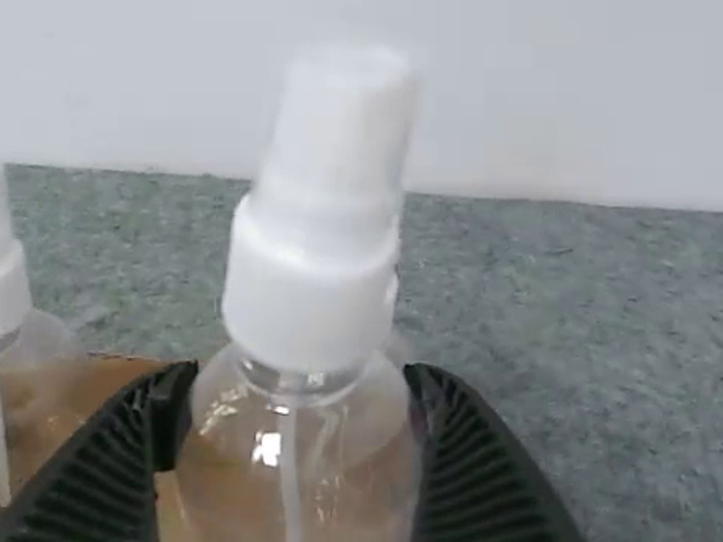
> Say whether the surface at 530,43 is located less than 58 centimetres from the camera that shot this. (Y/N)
Y
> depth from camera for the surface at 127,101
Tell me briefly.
I'd estimate 32.9 centimetres.
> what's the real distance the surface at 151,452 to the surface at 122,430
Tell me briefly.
Approximately 0.7 centimetres.
